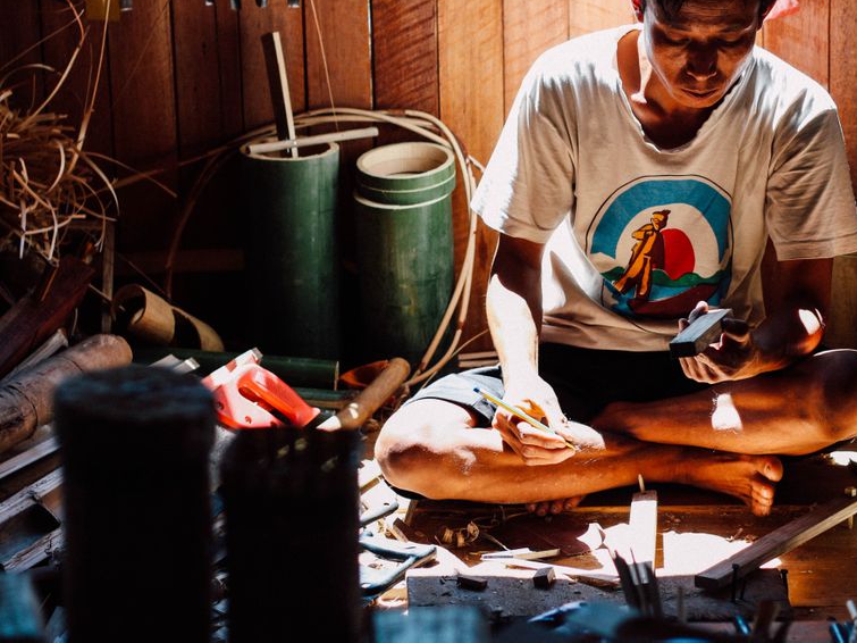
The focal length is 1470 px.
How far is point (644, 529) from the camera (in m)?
3.547
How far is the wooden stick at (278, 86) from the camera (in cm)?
455.1
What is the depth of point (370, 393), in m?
4.301
